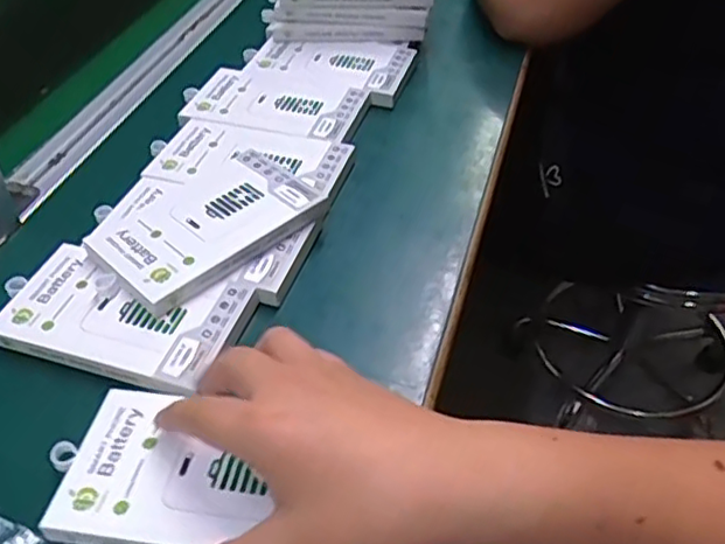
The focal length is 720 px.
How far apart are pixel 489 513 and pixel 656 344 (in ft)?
3.60

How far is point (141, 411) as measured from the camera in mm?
351

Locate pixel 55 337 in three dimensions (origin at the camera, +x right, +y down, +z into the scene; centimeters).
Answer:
(-16.9, 3.6, 38.6)

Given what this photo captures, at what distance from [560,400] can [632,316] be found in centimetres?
20.1

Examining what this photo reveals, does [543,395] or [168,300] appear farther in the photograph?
[543,395]

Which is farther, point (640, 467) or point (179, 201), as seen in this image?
point (179, 201)

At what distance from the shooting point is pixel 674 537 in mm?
271

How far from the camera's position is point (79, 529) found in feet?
1.00

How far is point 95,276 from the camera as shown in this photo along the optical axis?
1.363 ft

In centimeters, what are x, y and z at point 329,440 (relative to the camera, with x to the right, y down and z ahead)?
(-1.2, 6.2, 26.3)

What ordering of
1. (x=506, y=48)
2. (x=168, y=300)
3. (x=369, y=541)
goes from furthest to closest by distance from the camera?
(x=506, y=48) → (x=168, y=300) → (x=369, y=541)

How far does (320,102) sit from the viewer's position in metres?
0.56

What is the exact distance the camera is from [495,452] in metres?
0.27

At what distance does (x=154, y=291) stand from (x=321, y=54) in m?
0.31

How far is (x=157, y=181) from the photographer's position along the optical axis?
0.49m

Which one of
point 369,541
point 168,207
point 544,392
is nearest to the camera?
point 369,541

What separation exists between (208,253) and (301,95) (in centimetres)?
20.3

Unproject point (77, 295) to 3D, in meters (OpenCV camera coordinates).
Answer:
(-0.165, 0.014, 0.407)

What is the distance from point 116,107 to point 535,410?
0.82 meters

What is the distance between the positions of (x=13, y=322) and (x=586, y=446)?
1.007 ft

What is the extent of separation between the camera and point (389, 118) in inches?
22.78

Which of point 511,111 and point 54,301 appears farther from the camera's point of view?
point 511,111

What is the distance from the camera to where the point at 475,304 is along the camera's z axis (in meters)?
1.25
